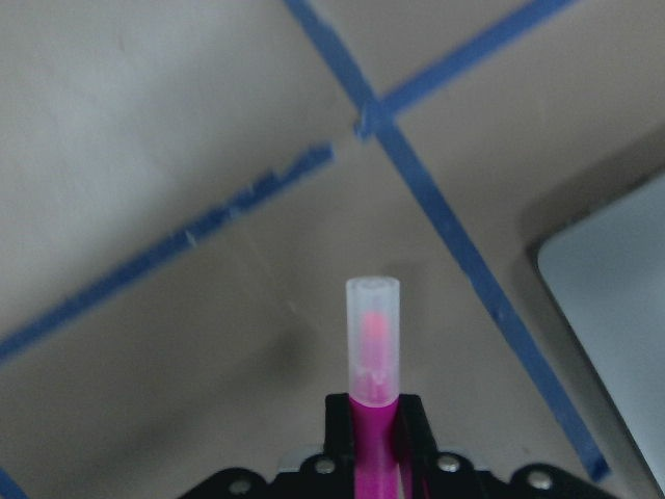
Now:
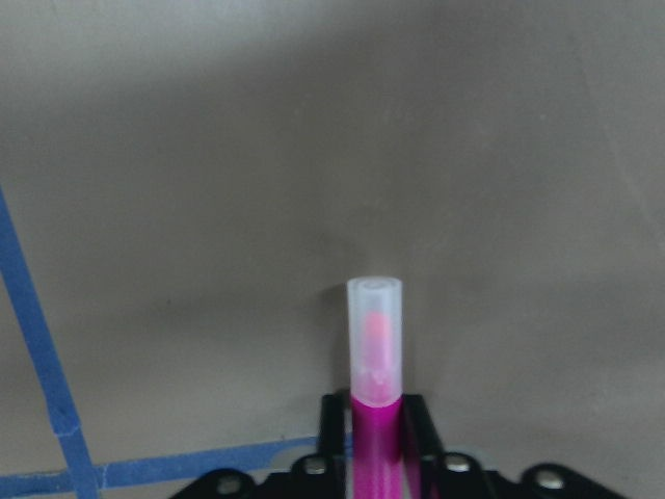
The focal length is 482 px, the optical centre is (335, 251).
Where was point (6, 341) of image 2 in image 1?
out of view
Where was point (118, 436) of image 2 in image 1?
out of view
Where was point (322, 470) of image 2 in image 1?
on the gripper
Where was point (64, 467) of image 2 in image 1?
out of view
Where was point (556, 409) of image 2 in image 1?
out of view
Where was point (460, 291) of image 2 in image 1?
out of view
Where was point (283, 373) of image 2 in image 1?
out of view
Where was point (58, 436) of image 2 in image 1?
out of view
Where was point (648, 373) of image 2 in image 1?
out of view
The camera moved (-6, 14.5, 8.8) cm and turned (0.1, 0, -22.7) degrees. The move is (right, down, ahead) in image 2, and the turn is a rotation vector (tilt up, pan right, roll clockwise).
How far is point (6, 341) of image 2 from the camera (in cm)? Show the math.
In image 1: out of view, so can't triangulate
Depth ≈ 16.9 cm
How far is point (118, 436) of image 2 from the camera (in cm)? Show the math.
In image 1: out of view, so can't triangulate
Depth ≈ 17.3 cm
